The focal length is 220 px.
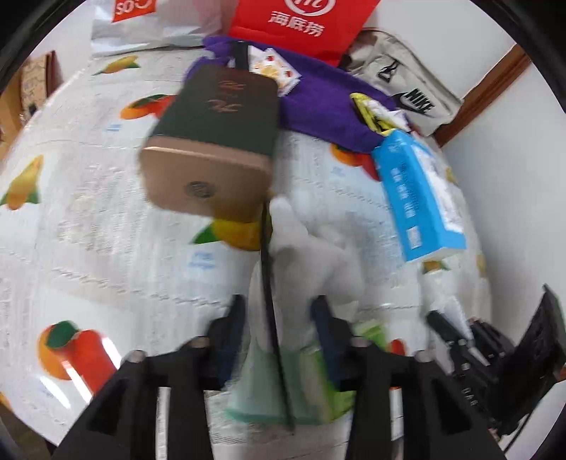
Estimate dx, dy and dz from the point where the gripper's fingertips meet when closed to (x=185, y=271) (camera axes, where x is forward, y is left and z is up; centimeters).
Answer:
(0.2, 6.1, 1.8)

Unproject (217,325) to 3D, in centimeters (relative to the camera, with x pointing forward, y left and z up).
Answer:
(9.2, 2.8, -3.6)

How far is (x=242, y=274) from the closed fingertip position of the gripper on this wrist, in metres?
0.03

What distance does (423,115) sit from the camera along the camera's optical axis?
14.67 inches

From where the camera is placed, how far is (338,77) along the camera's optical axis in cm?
31.1

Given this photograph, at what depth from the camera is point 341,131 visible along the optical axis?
0.22m

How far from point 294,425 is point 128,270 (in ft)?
0.51

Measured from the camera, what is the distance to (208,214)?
149 millimetres

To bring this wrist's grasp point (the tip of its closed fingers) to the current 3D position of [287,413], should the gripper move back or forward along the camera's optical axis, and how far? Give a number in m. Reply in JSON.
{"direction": "back", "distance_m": 0.024}

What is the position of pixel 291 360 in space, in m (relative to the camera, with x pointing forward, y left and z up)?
(0.121, -0.007, -0.070)

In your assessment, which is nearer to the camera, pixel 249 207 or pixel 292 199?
pixel 249 207

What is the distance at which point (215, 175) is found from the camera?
0.11 metres

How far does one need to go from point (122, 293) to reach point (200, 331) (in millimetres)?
57

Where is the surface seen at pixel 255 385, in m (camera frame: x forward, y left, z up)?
(0.110, 0.015, -0.084)

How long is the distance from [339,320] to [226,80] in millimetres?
179

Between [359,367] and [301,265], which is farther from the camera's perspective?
[301,265]

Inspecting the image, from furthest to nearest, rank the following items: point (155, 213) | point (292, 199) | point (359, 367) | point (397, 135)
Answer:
point (397, 135)
point (292, 199)
point (155, 213)
point (359, 367)

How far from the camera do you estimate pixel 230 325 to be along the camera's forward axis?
3.62 inches

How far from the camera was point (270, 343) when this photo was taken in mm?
119

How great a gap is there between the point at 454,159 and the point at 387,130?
0.53m

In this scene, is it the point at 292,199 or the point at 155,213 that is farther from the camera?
the point at 292,199

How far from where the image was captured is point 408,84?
0.31 meters

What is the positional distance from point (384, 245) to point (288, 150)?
0.14m

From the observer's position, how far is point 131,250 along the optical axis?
0.12m

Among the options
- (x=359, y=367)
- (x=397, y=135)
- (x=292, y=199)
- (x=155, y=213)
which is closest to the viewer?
(x=359, y=367)

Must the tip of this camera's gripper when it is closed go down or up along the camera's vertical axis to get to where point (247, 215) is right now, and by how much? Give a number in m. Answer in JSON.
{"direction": "up", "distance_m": 0.056}

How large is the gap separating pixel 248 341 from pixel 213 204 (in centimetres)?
9.0
